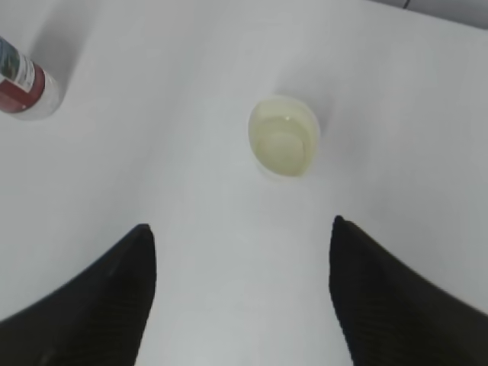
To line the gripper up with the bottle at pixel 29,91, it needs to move 9 in to the left.
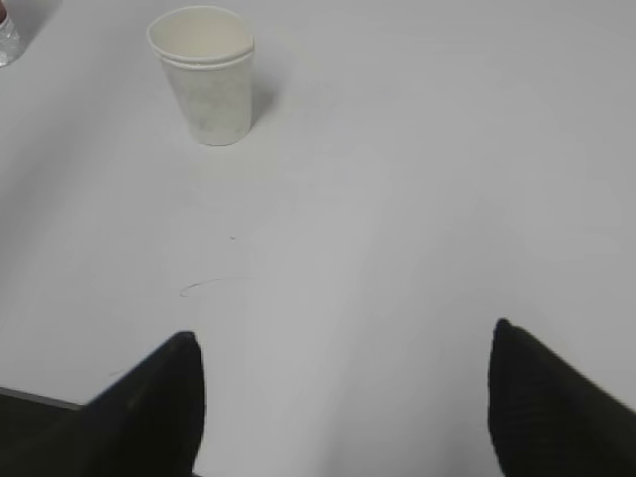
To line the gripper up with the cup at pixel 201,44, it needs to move 4 in to the left.
